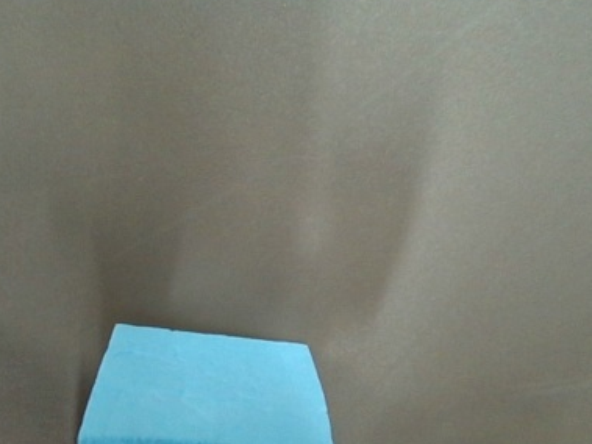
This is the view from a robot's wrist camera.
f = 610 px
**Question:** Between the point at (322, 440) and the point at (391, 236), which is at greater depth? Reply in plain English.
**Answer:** That's the point at (391, 236).

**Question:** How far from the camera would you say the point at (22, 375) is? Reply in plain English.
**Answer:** That's 18.4 cm.

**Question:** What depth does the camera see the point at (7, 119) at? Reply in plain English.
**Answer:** Approximately 16.7 cm.

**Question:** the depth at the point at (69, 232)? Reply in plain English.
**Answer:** The depth is 17.5 cm.

